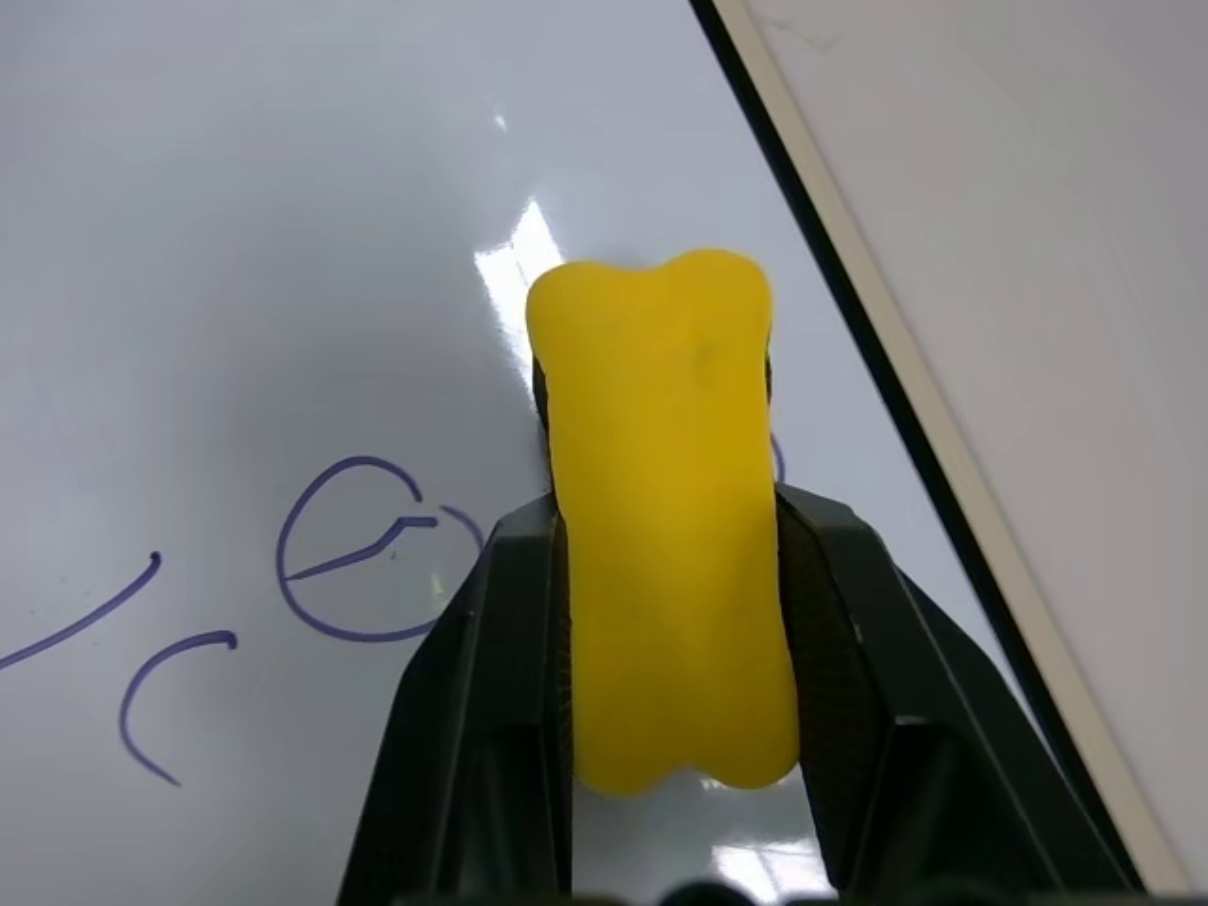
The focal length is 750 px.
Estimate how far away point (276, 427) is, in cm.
12.7
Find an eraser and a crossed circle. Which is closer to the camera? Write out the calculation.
Eraser: at (661, 512), depth ~ 8.9 cm
Crossed circle: at (361, 553), depth ~ 12.5 cm
Depths: 8.9 < 12.5
Closer to the camera: eraser
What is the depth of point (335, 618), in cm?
12.2
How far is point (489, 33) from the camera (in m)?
0.146
